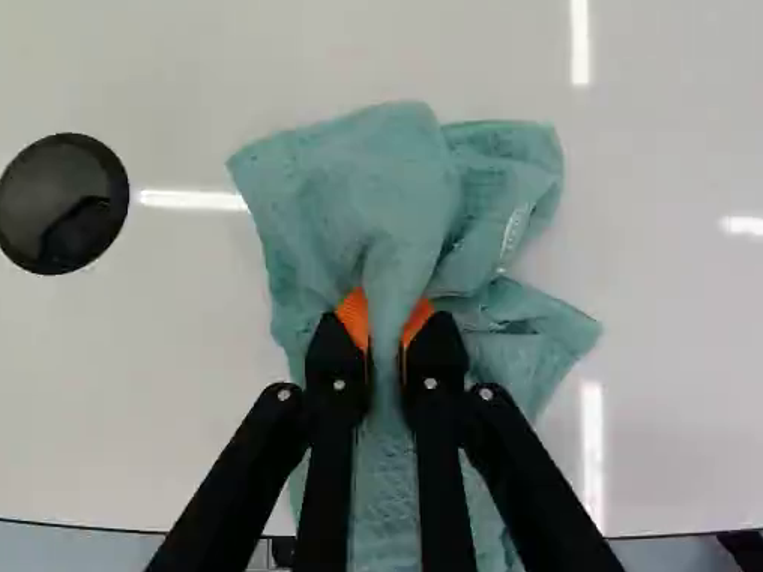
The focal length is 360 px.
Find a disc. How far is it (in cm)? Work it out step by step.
Location: (59, 206)
Endpoints: (7, 256), (111, 152)
Apparent size = √((111 − 7)² + (256 − 152)²) = 147 px
Real size ≈ 9.0 cm
Distance from the camera = focal length × real size / apparent size = 360 × 9.0 / 147 = 22.0 cm
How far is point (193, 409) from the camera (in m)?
0.204
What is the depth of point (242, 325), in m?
0.211
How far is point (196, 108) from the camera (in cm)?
23.0
